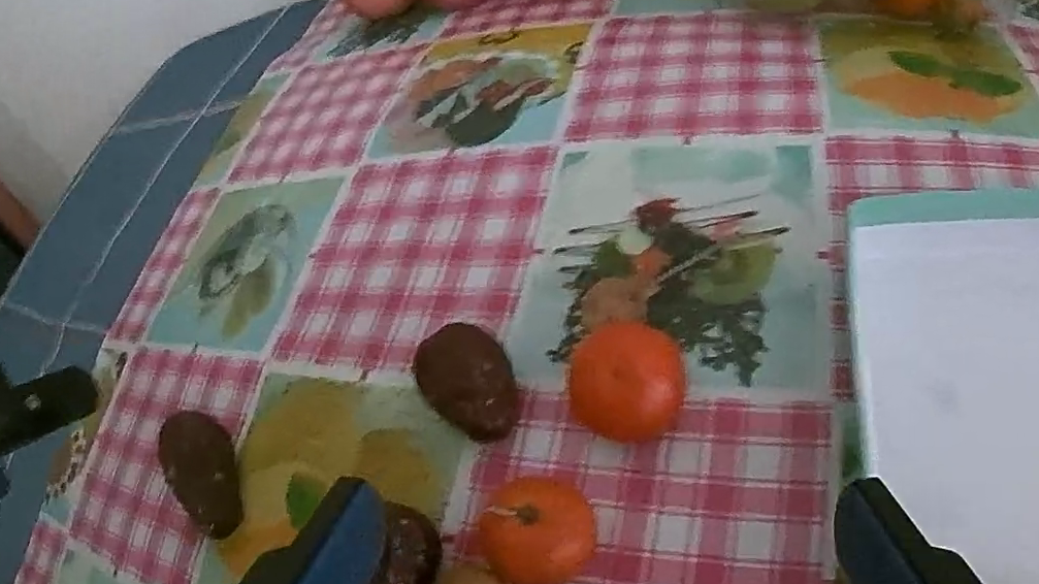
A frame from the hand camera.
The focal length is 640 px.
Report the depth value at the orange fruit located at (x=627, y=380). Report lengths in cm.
It's about 19.5 centimetres away.
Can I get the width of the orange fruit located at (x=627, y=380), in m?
I'd say 0.038 metres.
